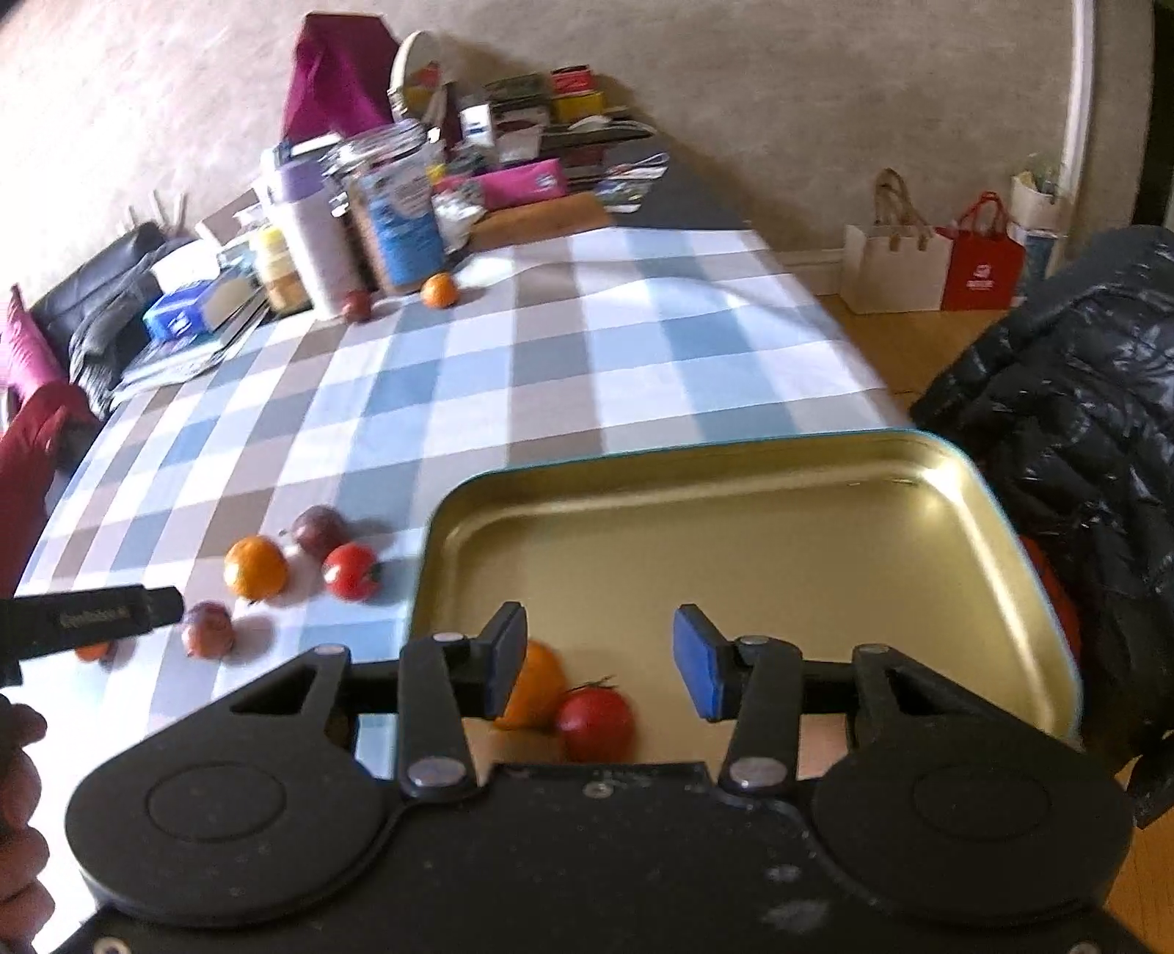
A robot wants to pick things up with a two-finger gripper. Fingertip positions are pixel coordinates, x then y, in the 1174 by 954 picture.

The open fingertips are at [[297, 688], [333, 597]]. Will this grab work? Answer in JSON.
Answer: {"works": false, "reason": "finger_hits_object"}

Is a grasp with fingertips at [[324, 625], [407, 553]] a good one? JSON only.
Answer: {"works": true}

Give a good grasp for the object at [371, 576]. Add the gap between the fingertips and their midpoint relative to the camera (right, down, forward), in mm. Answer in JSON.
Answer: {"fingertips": [[327, 613], [396, 556]], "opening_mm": 55, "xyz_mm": [-140, 60, 295]}

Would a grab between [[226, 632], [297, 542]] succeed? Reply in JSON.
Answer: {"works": false, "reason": "blocked"}

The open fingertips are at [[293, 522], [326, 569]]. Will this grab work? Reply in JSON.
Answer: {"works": false, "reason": "misses"}

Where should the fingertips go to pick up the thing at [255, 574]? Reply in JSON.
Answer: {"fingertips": [[222, 587], [317, 557]]}

